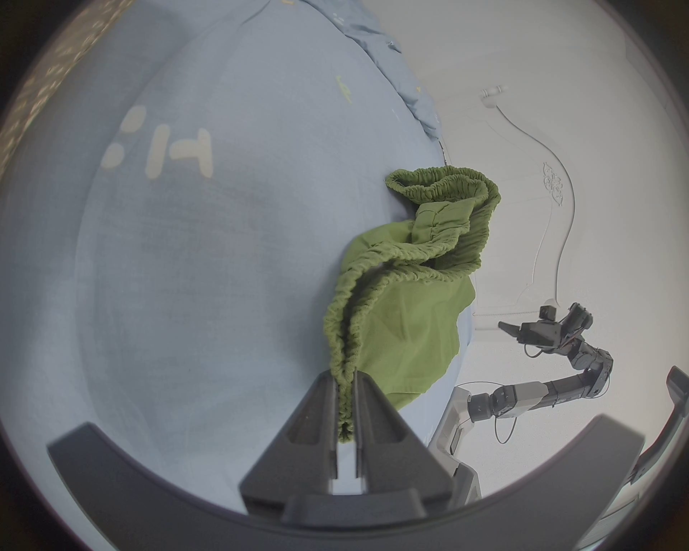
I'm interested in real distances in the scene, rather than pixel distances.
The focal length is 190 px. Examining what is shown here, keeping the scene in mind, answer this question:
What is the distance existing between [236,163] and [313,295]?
81mm

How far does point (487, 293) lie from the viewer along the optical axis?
79.6cm

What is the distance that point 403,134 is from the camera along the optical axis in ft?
1.053

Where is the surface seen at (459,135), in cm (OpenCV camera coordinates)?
(68.4, -84.2, 83.3)

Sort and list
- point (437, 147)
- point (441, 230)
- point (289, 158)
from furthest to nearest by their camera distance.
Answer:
point (437, 147) > point (441, 230) > point (289, 158)

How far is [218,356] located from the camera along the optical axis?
0.205 feet

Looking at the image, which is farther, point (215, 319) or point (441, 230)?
point (441, 230)

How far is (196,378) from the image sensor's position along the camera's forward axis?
0.178 ft

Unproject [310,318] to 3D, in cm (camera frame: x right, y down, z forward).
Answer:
(-1.9, 2.4, 10.2)

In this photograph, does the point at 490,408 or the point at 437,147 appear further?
the point at 437,147

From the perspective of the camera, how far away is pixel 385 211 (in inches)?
7.47

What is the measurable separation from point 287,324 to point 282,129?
0.119 m

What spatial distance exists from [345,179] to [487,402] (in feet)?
2.166

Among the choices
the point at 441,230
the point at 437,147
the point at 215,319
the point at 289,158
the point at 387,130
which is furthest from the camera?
the point at 437,147

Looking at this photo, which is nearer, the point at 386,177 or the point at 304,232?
the point at 304,232

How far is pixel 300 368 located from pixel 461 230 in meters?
0.160

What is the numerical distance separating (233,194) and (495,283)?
1.063 meters

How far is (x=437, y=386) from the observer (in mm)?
327

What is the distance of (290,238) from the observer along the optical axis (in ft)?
0.317

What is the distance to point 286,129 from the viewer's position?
9.9 centimetres

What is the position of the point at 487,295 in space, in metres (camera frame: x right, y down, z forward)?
(0.716, 0.099, 0.795)

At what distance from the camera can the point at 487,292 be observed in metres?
0.796

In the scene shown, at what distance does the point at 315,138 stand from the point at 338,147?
27mm
